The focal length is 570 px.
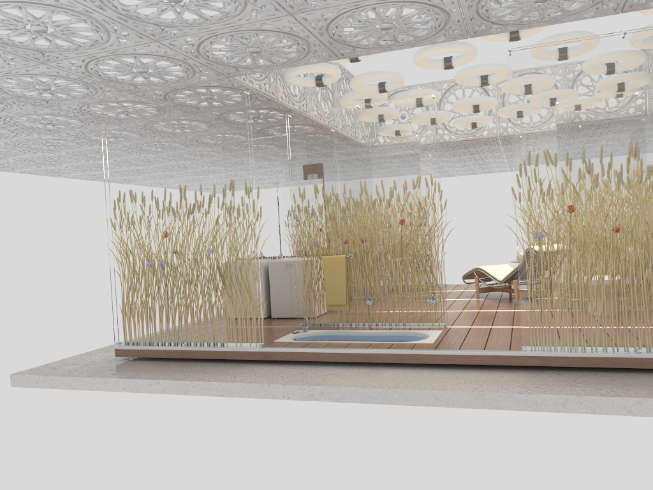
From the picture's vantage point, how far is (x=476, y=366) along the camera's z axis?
5153 millimetres

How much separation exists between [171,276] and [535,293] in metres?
3.64

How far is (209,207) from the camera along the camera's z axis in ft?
19.2

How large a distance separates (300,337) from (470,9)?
381 centimetres

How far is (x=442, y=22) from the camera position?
4.63 meters

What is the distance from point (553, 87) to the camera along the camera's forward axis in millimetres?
4728

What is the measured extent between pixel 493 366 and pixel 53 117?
6.04 meters

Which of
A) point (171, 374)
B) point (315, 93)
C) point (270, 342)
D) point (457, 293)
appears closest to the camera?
point (171, 374)

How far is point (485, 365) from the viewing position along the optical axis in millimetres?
5183

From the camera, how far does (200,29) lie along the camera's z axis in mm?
4500

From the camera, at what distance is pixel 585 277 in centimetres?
470

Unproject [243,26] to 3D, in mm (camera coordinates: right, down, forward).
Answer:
(-655, -1732, 4485)

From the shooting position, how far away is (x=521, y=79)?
481 cm

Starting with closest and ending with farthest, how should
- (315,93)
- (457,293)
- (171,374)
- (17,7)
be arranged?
(17,7), (171,374), (315,93), (457,293)

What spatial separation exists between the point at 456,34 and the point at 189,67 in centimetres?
252

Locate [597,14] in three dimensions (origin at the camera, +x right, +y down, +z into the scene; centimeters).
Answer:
(223, -190, 466)

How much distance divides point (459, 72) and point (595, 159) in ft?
9.79

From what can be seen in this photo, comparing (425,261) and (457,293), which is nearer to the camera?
(425,261)

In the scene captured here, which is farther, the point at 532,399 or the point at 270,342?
the point at 270,342

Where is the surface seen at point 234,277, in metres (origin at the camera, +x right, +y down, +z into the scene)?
(-0.93, 0.33, 5.77)

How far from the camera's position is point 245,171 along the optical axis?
570 cm

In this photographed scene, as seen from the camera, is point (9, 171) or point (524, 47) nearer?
point (524, 47)

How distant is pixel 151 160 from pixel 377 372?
10.7 ft
